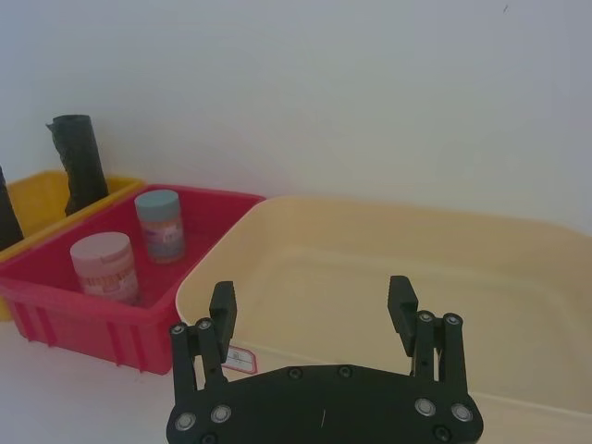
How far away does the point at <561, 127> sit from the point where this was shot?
It's 13.7 inches away.
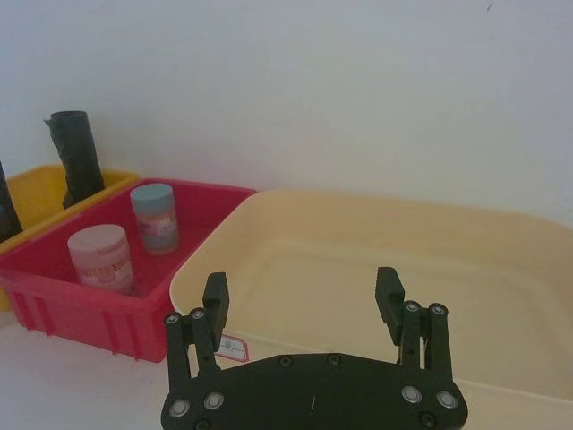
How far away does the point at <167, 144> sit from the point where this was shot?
It's 19.4 inches away.
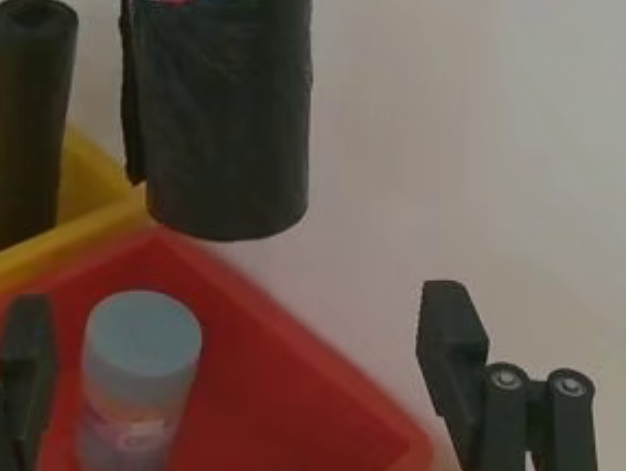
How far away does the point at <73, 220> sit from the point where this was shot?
It's 18.7 inches away.
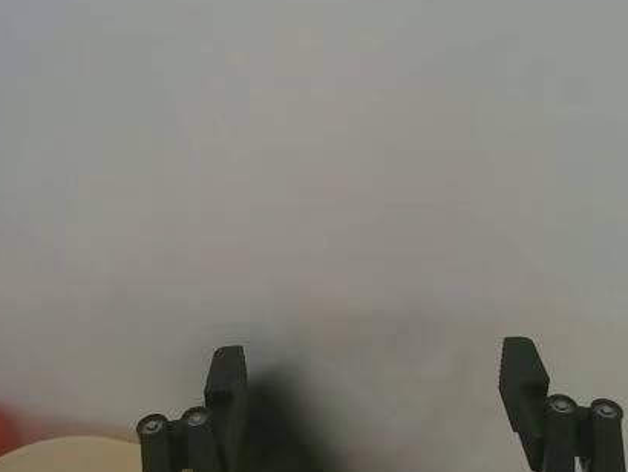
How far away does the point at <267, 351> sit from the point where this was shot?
It's 9.0 inches away.
